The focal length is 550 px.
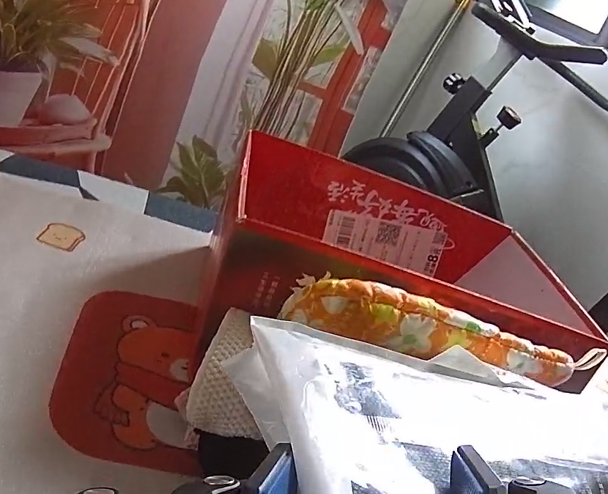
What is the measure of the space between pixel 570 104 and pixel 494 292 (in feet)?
2.932

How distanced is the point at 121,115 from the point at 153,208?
0.923 ft

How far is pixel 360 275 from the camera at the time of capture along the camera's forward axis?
0.304m

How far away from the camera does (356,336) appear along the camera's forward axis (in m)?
0.236

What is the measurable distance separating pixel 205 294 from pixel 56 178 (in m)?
0.280

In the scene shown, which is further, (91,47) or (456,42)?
(456,42)

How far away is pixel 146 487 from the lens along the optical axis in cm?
24.9

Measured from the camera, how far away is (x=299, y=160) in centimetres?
47.9

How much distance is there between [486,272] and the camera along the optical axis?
0.517 meters

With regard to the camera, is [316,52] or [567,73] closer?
[316,52]

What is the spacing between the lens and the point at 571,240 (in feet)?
3.787

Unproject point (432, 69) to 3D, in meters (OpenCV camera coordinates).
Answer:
(0.329, -0.482, 1.396)

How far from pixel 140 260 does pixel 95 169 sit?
404 millimetres

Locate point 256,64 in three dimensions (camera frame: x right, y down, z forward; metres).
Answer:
(-0.079, -0.290, 0.839)

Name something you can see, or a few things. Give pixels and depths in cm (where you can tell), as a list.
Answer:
- orange floral pouch [420,323]: 24.5 cm
- open red cardboard box [251,242]: 29.2 cm
- cream knitted cloth [218,382]

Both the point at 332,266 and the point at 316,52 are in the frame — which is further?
the point at 316,52

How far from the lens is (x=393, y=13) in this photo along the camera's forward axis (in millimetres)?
924

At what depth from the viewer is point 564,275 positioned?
1161 millimetres
